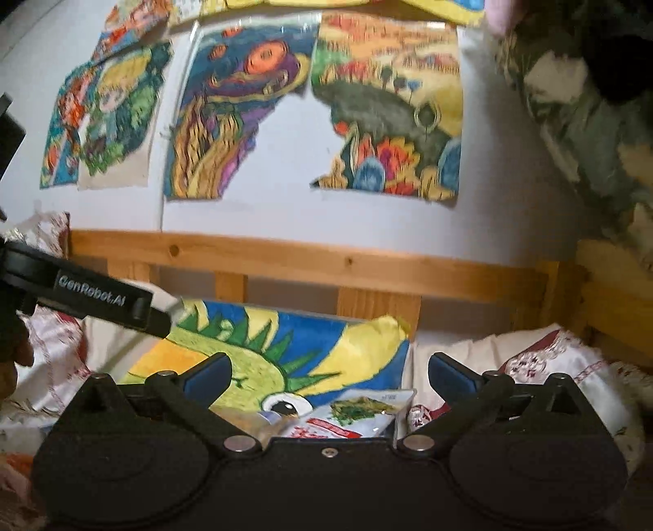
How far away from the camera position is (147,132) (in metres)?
0.485

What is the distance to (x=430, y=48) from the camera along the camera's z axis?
0.402 m

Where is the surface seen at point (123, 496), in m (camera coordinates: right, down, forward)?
(-0.035, 0.036, 0.032)

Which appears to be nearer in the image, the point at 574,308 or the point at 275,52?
the point at 574,308

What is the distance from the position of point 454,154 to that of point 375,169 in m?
0.134

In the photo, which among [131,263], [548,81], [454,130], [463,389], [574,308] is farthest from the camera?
[131,263]

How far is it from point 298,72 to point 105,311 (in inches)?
19.51

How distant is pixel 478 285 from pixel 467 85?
0.343 m

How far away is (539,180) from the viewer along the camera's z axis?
417 millimetres

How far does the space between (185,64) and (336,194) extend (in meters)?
0.434

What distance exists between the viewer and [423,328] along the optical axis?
42.9cm

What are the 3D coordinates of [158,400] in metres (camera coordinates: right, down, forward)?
(-0.049, 0.034, 0.072)

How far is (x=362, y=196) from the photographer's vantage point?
0.468m

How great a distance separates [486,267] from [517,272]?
0.054m

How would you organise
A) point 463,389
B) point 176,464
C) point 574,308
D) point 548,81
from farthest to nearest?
point 574,308 > point 548,81 > point 463,389 > point 176,464

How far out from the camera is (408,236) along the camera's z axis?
18.47 inches

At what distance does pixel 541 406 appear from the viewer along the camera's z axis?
2.45 inches

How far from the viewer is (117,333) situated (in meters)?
0.383

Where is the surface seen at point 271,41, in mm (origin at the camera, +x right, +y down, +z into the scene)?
(-111, -449, 432)

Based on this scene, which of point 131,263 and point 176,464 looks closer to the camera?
point 176,464

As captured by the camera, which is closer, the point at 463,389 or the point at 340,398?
the point at 463,389

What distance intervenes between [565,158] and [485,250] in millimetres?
206

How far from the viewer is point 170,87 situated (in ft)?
1.526
